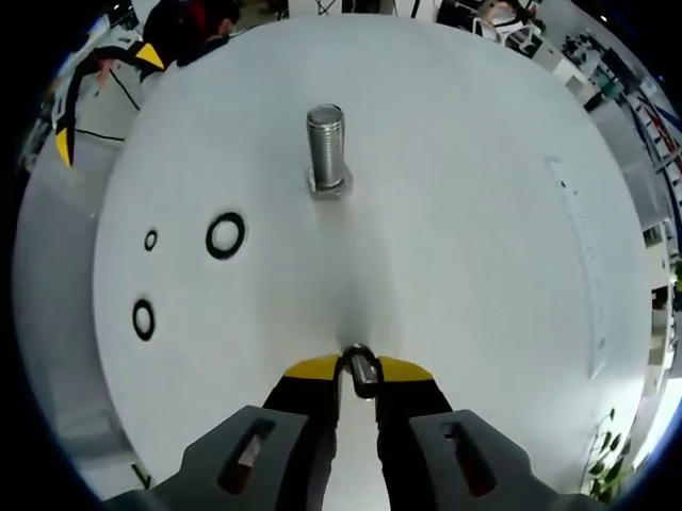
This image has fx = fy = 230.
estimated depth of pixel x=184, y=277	138 millimetres.
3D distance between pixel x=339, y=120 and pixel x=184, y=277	150 millimetres.
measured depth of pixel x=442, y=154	168 millimetres.
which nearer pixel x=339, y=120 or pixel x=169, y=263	Pixel x=339, y=120.
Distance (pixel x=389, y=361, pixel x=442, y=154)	167 millimetres.
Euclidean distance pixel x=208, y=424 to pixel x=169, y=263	131 millimetres.
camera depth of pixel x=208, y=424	113 millimetres.
